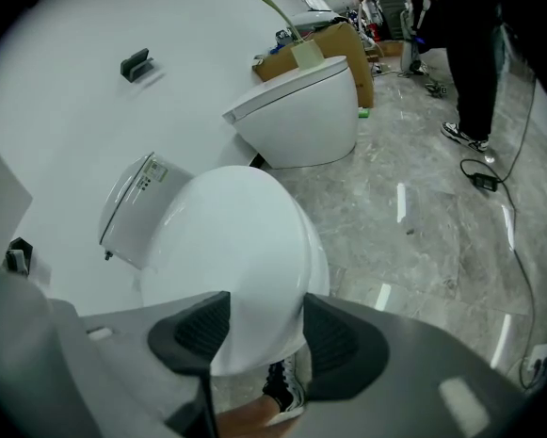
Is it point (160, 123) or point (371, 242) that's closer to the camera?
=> Point (371, 242).
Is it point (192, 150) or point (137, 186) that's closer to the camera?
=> Point (137, 186).
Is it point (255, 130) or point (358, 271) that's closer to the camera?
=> Point (358, 271).
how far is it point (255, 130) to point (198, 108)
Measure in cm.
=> About 41.1 cm.
